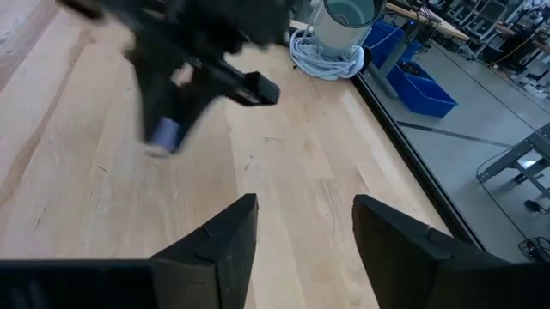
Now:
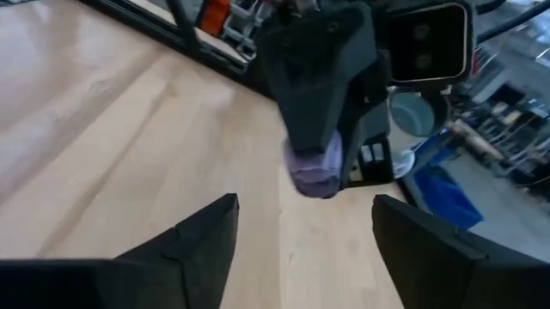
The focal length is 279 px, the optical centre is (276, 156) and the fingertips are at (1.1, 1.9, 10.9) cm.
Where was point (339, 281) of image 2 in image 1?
[297, 179]
